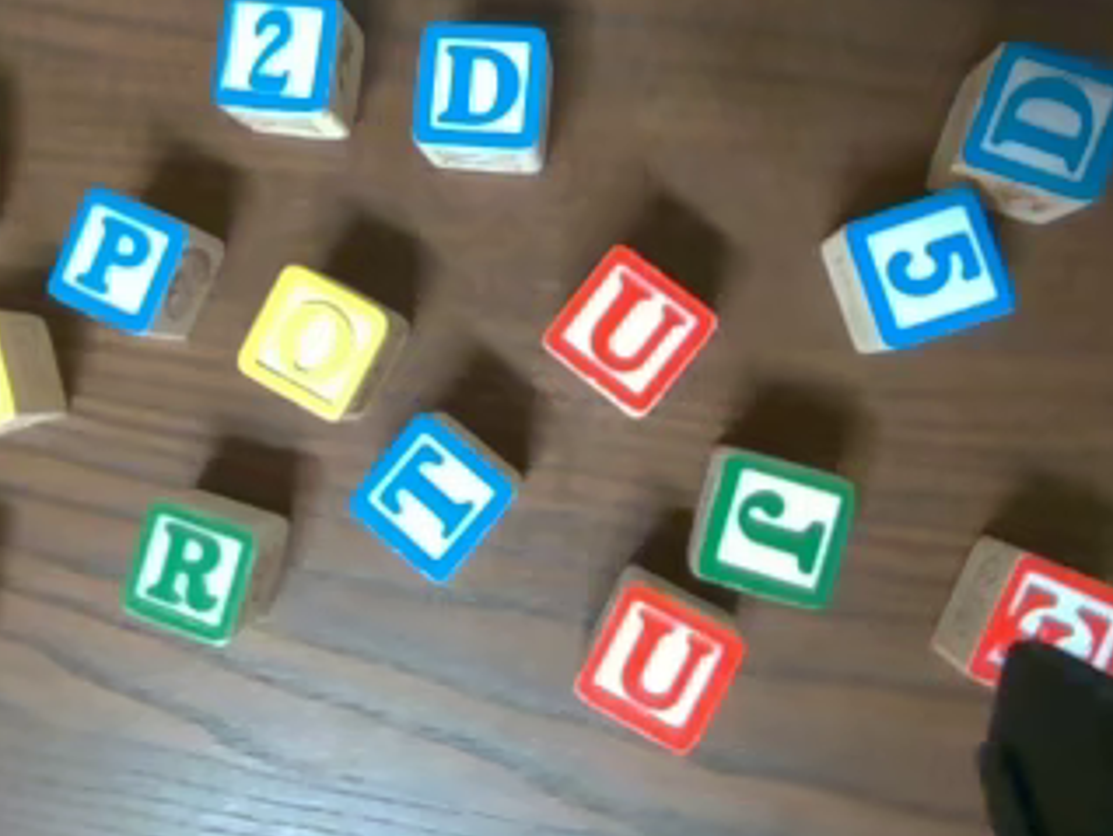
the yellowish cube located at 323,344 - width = 3.4cm
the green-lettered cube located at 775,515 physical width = 3.4cm
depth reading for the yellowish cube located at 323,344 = 27.9cm
